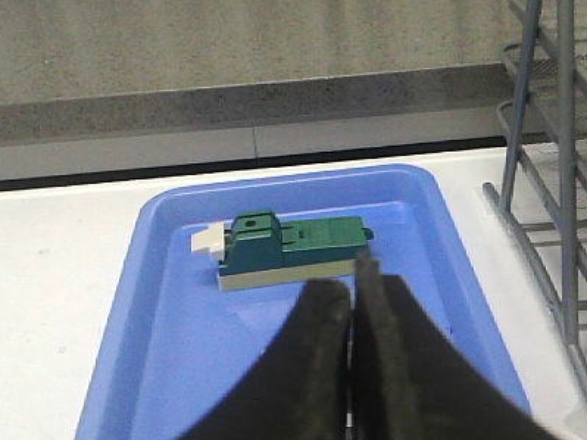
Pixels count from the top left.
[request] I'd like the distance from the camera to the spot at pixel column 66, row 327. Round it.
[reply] Maybe 57 cm.
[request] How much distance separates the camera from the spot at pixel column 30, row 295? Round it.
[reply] That's 61 cm.
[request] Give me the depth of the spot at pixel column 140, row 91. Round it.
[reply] Approximately 71 cm.
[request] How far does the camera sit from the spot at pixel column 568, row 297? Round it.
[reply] Depth: 46 cm.
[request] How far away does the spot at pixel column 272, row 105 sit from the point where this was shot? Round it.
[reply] The spot at pixel column 272, row 105 sits about 71 cm away.
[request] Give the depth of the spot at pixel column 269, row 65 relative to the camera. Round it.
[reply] Estimated at 73 cm.
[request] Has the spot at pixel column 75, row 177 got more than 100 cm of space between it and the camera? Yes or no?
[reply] no
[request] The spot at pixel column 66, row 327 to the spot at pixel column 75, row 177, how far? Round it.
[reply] Close to 23 cm.
